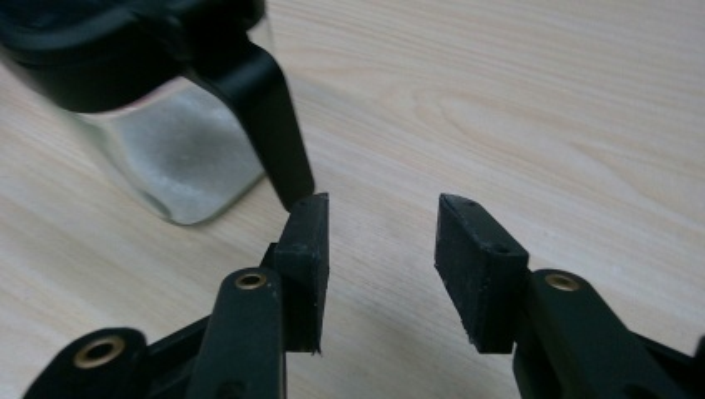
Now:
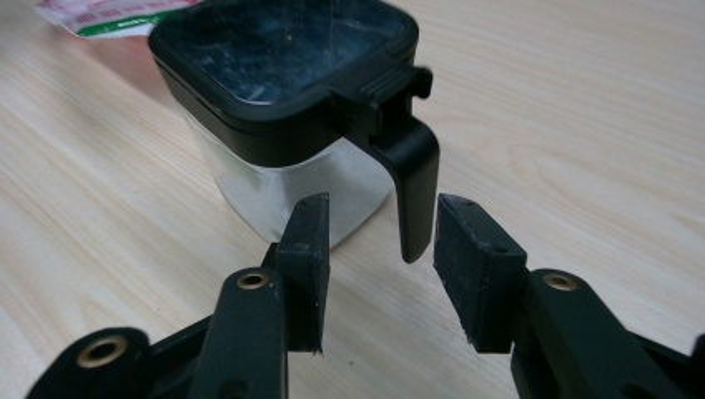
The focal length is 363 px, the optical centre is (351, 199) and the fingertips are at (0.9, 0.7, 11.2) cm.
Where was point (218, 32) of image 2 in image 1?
out of view
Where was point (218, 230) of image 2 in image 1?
[101, 207]
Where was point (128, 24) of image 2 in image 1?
out of view
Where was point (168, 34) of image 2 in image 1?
out of view
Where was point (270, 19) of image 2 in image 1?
out of view
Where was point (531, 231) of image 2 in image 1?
[433, 173]
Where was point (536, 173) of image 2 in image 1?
[440, 116]
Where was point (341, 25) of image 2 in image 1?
out of view
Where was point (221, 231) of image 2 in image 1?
[104, 208]
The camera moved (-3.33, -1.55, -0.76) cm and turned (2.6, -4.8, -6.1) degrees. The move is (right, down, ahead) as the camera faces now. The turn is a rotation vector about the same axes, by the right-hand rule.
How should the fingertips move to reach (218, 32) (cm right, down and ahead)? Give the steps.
Match in image 1: out of view, so can't triangulate
Estimated depth ≈ 12.0 cm
Right of the camera = (x - centre x) · depth / focal length = (218 - 351) · 12.0 / 363 = -4.4 cm
Down from the camera = (y - centre y) · depth / focal length = (32 - 199) · 12.0 / 363 = -5.5 cm
From the fingertips = (right, down, depth) - fingertips = (-4.4, -5.5, 12.0) - (0.9, 0.7, 11.2) = (-5.3, -6.2, 0.8) cm
Between the fingers? no
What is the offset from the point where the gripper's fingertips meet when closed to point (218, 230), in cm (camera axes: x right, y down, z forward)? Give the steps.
Match in image 1: (101, 207)
Lens distortion: small
Without the rotation = (101, 207) rotated by (-2.6, 4.8, 6.1) degrees = (143, 199)
Parallax in x = 143 - 218 = -75 px
Pixels from centre = 143 - 351 = -208 px
Depth = (focal length · move right - pixels from centre · move ahead) / parallax = (363 · (-3.33) - (-208) · (-0.76)) / (-75) = (-1208.79 - 158.08) / (-75) = -1366.87 / (-75) = 18.2 cm
Right of the camera = (x - centre x) · depth / focal length = (218 - 351) · 18.2 / 363 = -6.7 cm
Down from the camera = (y - centre y) · depth / focal length = (230 - 199) · 18.2 / 363 = 1.6 cm
From the fingertips = (right, down, depth) - fingertips = (-6.7, 1.6, 18.2) - (0.9, 0.7, 11.2) = (-7.6, 0.9, 7.0) cm
Between the fingers? no
